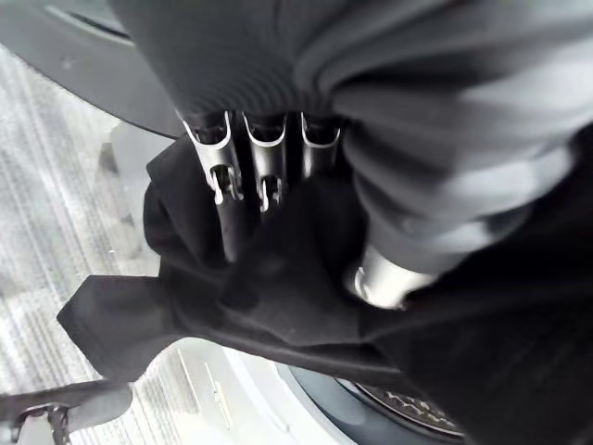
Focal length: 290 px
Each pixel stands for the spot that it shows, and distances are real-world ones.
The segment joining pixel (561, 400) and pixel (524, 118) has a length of 8 cm.
